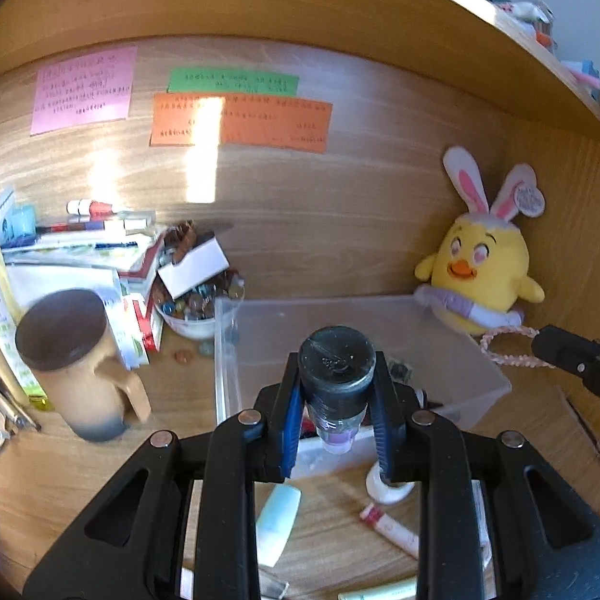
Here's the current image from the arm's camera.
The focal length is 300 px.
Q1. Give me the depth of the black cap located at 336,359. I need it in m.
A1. 0.098 m

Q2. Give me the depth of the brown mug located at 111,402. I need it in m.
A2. 0.172 m

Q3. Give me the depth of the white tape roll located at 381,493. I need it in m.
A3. 0.193 m

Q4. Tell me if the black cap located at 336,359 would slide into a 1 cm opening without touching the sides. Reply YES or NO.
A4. NO

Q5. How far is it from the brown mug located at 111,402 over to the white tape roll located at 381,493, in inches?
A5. 9.0 in

